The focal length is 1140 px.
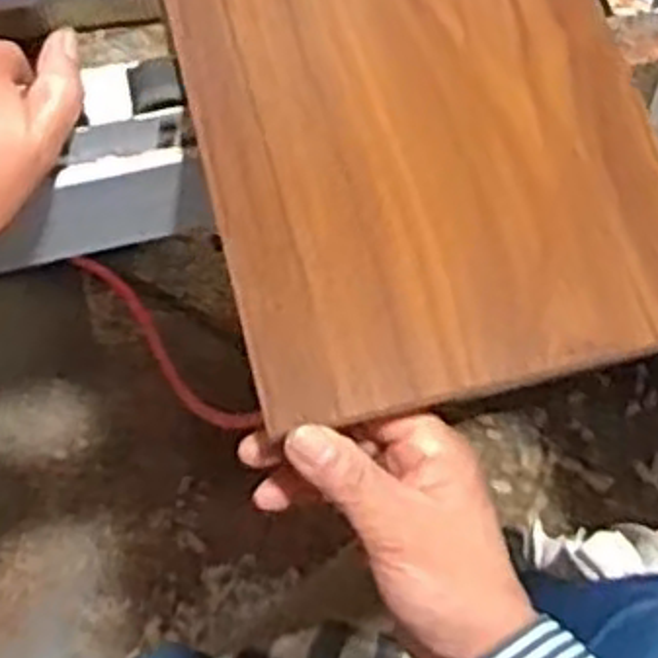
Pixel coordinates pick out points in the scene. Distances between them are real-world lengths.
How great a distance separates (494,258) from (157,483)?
0.984 meters

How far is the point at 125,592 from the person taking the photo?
1347mm

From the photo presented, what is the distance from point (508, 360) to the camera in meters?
0.437

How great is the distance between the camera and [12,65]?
1.625 ft

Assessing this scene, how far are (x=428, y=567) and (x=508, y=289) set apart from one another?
0.369 feet

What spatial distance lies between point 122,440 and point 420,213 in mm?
998

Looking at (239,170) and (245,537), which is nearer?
(239,170)

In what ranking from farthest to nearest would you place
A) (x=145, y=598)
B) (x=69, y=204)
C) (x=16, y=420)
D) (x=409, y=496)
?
(x=16, y=420)
(x=145, y=598)
(x=69, y=204)
(x=409, y=496)

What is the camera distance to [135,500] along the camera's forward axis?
1.378 metres

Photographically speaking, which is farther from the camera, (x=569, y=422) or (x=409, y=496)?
(x=569, y=422)

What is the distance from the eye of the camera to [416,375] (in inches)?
17.11

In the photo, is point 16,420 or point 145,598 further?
point 16,420

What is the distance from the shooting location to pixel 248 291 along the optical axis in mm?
450

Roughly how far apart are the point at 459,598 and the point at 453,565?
1.2cm

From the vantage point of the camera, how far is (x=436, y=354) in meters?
0.438

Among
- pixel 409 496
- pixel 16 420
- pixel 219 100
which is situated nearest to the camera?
pixel 409 496

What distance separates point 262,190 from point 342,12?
0.102 meters

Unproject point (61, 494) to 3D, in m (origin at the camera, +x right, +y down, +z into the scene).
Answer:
(-0.328, 0.203, 1.410)

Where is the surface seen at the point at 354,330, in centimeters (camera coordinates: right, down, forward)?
(1.0, 0.1, 44.2)

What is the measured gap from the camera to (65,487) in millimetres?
1404

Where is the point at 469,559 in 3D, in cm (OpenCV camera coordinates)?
(5.4, 8.8, 43.5)

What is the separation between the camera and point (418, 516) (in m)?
0.433
